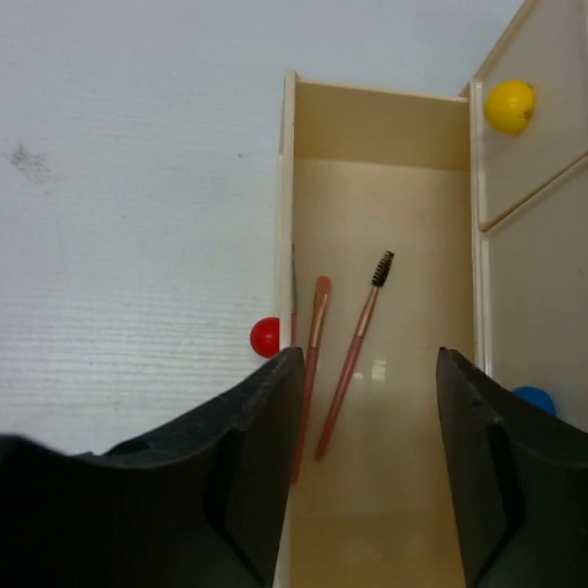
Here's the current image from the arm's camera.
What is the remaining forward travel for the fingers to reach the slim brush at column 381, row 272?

Looks like 105 mm.

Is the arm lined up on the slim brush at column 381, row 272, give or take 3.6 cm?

no

